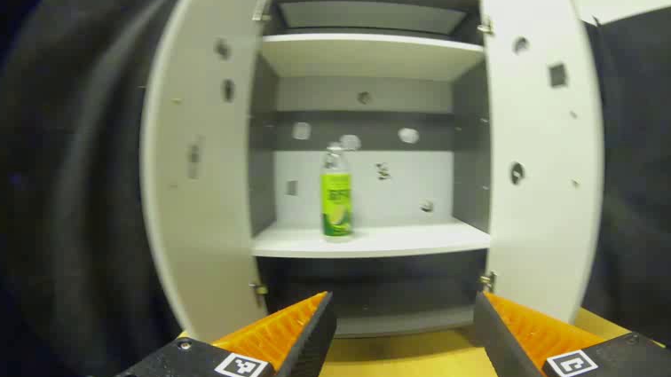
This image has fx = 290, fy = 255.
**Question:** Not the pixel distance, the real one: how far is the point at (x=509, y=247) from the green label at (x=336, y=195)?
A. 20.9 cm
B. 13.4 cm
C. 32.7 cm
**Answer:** C. 32.7 cm

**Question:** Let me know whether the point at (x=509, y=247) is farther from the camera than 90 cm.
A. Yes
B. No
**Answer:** B. No

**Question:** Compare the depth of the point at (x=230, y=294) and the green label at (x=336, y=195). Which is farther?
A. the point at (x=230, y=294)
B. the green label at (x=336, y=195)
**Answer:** B. the green label at (x=336, y=195)

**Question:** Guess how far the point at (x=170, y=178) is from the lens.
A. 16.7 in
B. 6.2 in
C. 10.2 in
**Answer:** C. 10.2 in

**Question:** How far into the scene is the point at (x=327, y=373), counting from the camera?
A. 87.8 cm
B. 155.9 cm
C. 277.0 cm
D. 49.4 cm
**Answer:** D. 49.4 cm

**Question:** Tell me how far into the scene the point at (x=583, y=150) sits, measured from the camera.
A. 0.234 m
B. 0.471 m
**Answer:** A. 0.234 m

